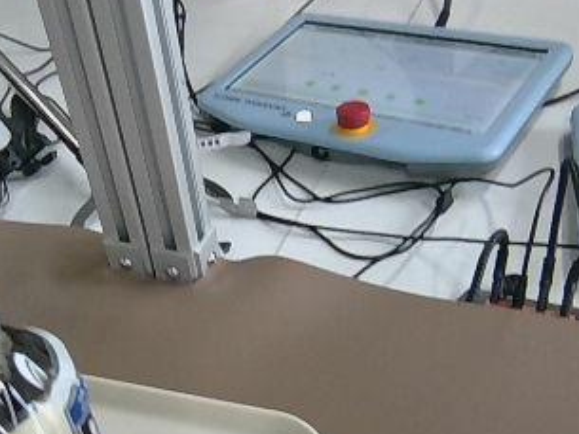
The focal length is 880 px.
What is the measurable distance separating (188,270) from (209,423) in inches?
4.13

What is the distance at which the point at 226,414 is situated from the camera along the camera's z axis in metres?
0.426

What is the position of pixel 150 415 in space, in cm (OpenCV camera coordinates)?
(-6.9, 10.0, 43.0)

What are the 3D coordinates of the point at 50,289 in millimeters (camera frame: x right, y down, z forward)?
(-141, 42, 506)

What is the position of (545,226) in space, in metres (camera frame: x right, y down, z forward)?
(0.180, 0.008, 0.645)

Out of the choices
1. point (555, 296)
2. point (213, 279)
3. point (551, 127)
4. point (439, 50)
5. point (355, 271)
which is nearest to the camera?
point (213, 279)

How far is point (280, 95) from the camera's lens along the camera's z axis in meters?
0.778

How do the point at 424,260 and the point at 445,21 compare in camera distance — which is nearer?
the point at 424,260

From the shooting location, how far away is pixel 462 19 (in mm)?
852

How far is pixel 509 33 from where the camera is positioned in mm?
827

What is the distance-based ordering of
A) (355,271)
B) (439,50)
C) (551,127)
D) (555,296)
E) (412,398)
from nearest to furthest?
(412,398), (555,296), (355,271), (551,127), (439,50)

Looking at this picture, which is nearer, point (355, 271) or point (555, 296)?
point (555, 296)

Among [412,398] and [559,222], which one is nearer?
[412,398]

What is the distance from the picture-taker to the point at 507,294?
569 mm

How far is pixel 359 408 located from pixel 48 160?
1.488ft

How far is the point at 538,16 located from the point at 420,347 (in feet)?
1.605

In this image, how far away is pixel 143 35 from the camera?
1.468 ft

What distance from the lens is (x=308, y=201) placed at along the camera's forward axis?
70.8 cm

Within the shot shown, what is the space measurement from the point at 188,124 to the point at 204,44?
16.01 inches

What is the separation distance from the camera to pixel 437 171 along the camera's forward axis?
2.319ft

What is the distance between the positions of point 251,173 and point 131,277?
0.253 metres

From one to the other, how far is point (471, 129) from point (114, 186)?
0.328m

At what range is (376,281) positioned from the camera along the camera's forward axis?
621 millimetres
